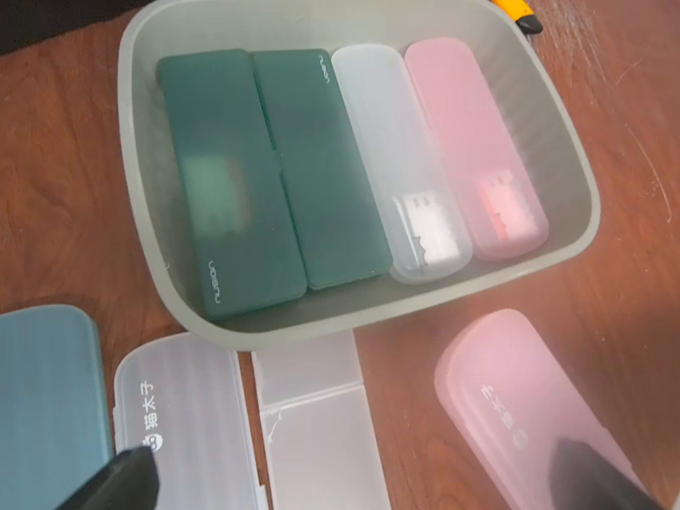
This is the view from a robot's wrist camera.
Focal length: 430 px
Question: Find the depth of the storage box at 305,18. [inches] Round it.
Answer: 15 inches

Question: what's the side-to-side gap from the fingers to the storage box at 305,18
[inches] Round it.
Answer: Left 2 inches

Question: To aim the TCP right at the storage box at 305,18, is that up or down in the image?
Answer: Up

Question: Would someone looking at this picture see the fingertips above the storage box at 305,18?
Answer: No

